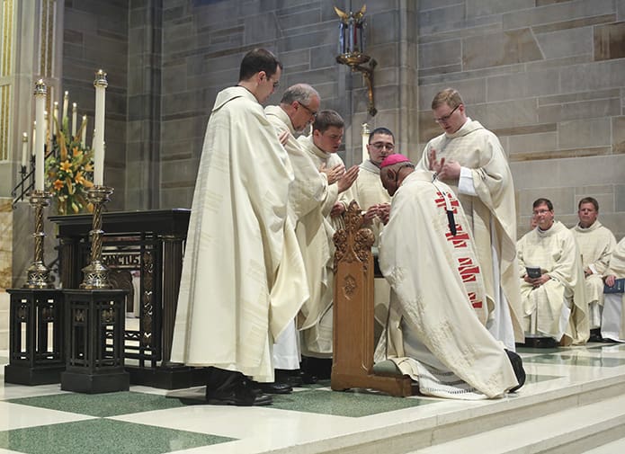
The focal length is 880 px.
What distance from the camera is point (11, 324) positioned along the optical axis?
5.12m

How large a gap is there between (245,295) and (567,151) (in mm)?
6770

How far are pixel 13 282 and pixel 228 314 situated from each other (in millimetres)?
4453

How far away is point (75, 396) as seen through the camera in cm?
455

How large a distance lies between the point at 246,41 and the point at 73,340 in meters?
8.93

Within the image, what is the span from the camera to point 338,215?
18.4 feet

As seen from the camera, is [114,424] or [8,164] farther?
[8,164]

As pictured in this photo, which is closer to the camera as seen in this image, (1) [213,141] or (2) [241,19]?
(1) [213,141]

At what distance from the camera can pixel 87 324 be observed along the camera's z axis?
15.3 feet

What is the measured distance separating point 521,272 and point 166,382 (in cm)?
496

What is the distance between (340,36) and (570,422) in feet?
24.0

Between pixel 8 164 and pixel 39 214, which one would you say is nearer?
pixel 39 214

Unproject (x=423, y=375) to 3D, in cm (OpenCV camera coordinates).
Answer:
(59, 79, 470)

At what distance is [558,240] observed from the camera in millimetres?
8953

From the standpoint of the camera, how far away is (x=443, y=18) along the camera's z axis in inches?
434

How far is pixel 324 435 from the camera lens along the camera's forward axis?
134 inches

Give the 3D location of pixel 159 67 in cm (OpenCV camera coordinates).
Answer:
(-240, -250, 1388)

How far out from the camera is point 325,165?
5.73 meters

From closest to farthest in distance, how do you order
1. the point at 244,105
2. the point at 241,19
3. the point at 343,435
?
the point at 343,435 < the point at 244,105 < the point at 241,19

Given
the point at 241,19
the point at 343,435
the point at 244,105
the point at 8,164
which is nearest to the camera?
the point at 343,435

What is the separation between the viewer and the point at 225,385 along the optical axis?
171 inches

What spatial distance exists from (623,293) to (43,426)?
6.88 metres

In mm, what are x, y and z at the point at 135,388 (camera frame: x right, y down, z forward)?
(-995, 909, 4961)
